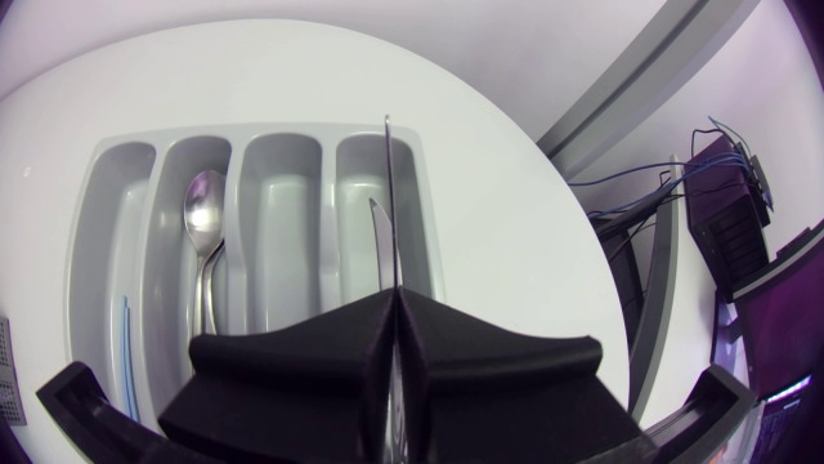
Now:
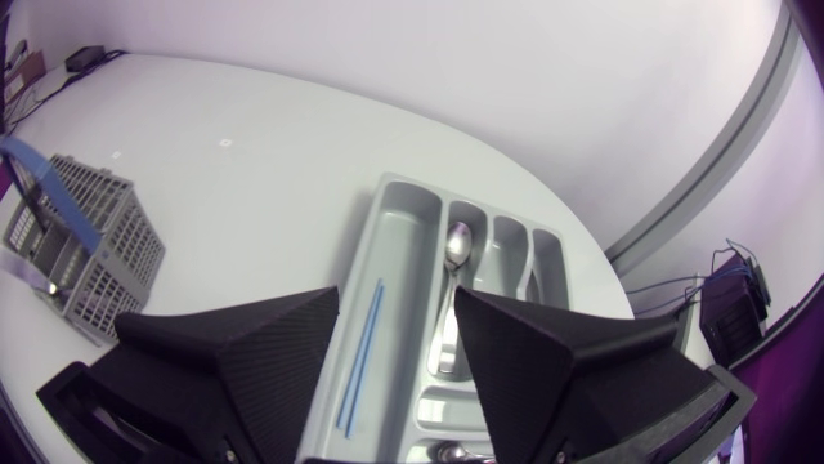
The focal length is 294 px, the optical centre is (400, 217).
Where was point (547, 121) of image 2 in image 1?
out of view
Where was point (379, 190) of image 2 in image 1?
[87, 174]
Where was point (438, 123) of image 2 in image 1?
[244, 21]
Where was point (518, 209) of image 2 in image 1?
[356, 103]
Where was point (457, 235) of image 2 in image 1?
[199, 199]
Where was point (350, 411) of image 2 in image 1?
out of view
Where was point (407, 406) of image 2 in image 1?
out of view
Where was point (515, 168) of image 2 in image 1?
[363, 43]
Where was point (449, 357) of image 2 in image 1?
hidden
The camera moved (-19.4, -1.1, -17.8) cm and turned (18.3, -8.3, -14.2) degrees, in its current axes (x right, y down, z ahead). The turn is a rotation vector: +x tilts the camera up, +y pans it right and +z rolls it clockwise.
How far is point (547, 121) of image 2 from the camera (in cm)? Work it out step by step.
Match in image 1: out of view, so can't triangulate
Depth by eye ~ 55.9 cm
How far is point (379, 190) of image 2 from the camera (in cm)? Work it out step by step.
Match in image 1: (87, 174)
Lens distortion: too large to triangulate
Depth by eye ~ 35.2 cm
